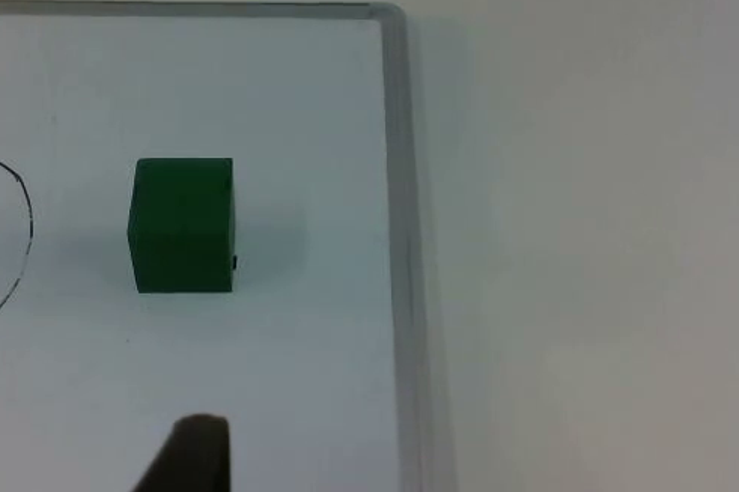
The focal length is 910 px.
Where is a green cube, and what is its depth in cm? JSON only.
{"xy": [182, 202], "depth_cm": 44.7}
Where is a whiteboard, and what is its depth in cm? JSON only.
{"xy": [24, 431], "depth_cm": 42.5}
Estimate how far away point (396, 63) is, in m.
0.59
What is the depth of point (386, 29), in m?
0.61
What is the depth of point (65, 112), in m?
0.57
